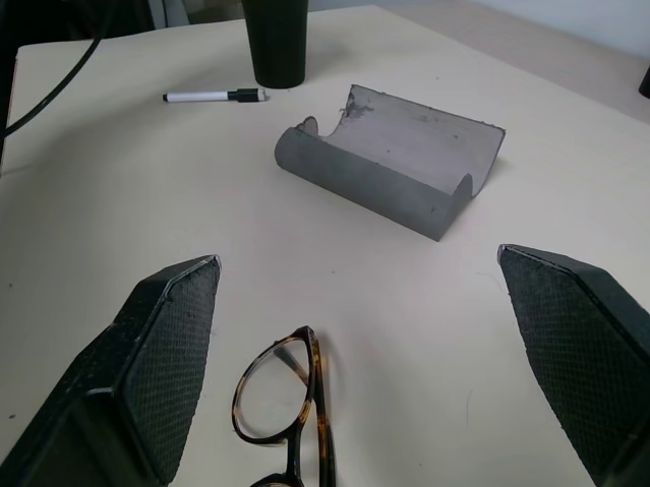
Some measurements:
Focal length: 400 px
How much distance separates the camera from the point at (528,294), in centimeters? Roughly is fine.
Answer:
Around 9 centimeters
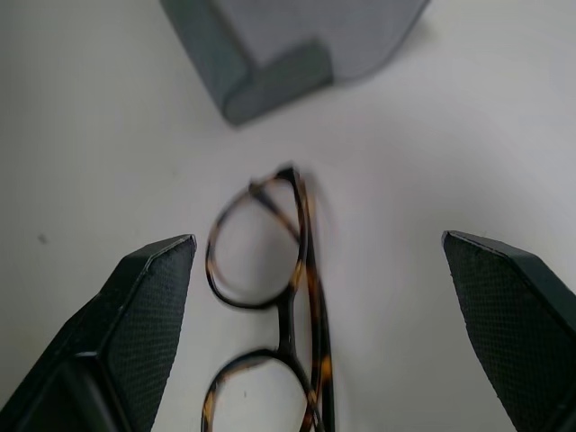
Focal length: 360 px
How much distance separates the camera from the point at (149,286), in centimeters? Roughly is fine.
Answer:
Around 7 centimeters
